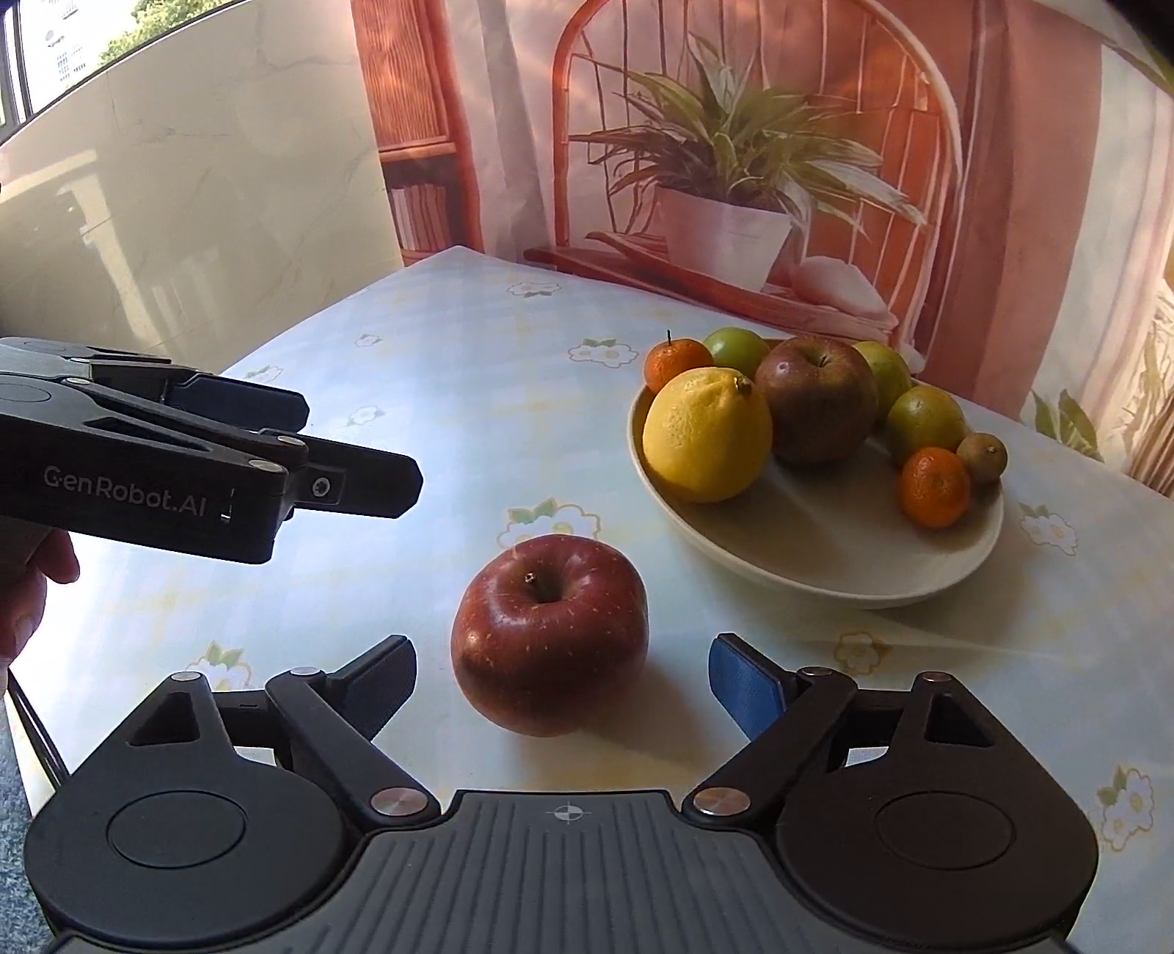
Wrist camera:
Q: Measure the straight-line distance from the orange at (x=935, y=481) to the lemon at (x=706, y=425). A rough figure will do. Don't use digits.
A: one hundred fourteen millimetres
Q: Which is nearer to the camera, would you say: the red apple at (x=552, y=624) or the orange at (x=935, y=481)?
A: the red apple
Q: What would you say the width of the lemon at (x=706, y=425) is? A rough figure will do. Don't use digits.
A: fifty-five millimetres
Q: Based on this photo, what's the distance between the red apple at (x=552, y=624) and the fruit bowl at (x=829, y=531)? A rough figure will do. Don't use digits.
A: one hundred forty-nine millimetres
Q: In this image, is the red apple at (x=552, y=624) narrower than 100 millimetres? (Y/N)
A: Y
